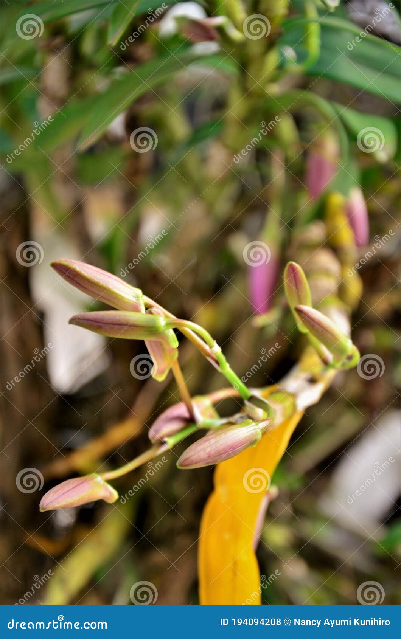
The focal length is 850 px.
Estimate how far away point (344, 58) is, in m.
0.34
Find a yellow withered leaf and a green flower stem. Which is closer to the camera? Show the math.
Yellow withered leaf: pixel (238, 521), depth ~ 28.6 cm
Green flower stem: pixel (216, 354), depth ~ 24.7 cm
Depths: 24.7 < 28.6
Answer: green flower stem
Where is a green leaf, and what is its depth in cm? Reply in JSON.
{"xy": [129, 93], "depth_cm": 32.1}
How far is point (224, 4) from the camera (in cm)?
31.9
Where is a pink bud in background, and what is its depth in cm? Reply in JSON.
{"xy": [78, 493], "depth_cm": 25.6}
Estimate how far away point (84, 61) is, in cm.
41.6
